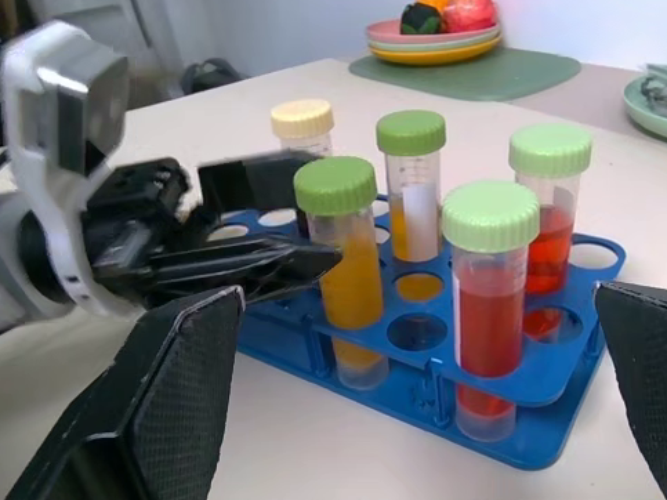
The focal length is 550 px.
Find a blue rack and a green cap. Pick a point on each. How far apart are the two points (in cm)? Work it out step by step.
Blue rack: at (542, 430), depth ≈ 25.1 cm
Green cap: at (490, 216), depth ≈ 19.2 cm
Offset across the image ≈ 9.7 cm
Depth offset = 25.1 − 19.2 = 5.9 cm
Total distance = √(offset across the image² + depth offset²) = √(9.7² + 5.9²) = 11.4 cm
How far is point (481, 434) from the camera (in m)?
0.245
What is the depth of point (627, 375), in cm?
9.3
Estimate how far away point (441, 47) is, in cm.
78.3
